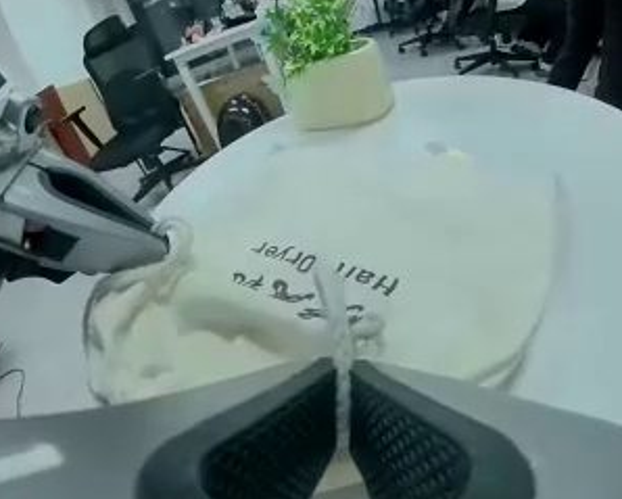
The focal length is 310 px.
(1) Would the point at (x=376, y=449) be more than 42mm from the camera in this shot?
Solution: yes
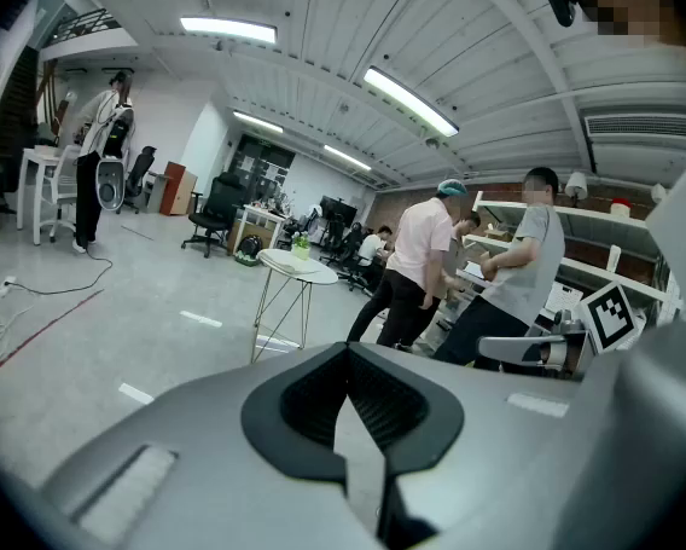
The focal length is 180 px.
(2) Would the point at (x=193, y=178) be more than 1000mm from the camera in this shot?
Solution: yes
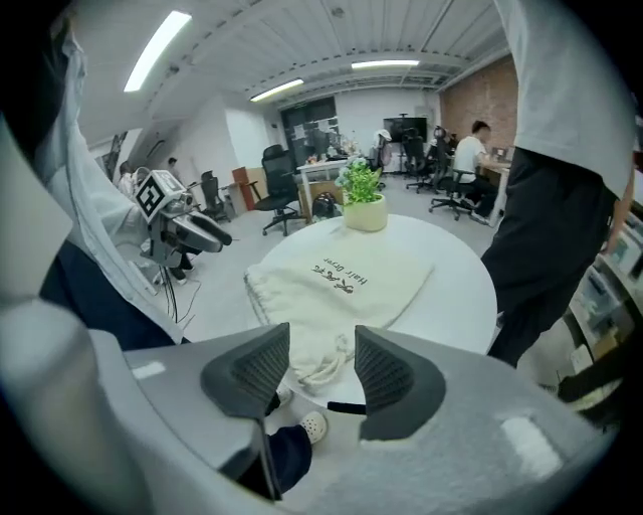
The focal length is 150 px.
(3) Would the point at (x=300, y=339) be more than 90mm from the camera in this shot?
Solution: yes
